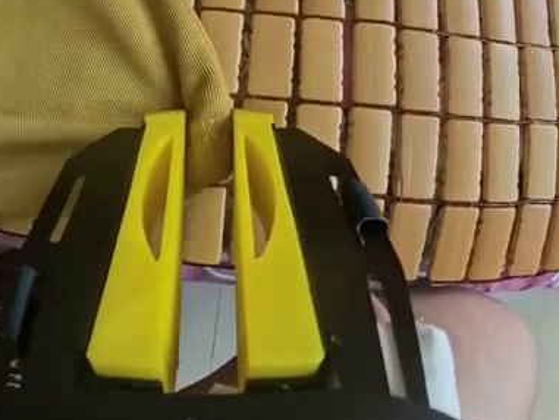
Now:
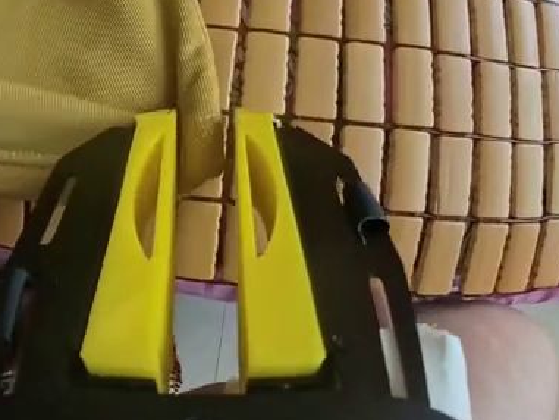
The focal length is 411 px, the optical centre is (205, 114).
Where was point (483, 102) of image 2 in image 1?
[454, 79]
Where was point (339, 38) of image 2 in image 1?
[296, 15]
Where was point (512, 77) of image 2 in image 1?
[485, 53]
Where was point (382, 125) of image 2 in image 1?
[340, 103]
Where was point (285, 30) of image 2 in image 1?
[240, 7]
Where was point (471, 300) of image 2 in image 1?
[441, 287]
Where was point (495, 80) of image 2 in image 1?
[466, 56]
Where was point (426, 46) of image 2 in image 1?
[389, 21]
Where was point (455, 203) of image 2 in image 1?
[421, 185]
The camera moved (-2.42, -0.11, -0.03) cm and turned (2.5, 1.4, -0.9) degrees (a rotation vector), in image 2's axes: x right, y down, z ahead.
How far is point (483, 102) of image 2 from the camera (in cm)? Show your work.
Same point in image 1: (454, 79)
Lens distortion: too large to triangulate
Depth ~ 16.8 cm
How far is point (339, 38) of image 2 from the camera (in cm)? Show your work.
Same point in image 1: (296, 15)
Lens distortion: small
Without the rotation = (296, 15) rotated by (-2.5, -1.4, 0.9) degrees = (286, 36)
Parallax in x = 286 - 339 = -53 px
Pixels from centre = 286 - 205 = 81 px
Depth = (focal length * move right - pixels from centre * move ahead) / parallax = (411 * (-2.42) - 81 * (-0.03)) / (-53) = (-994.62 - (-2.43)) / (-53) = -992.19 / (-53) = 18.7 cm
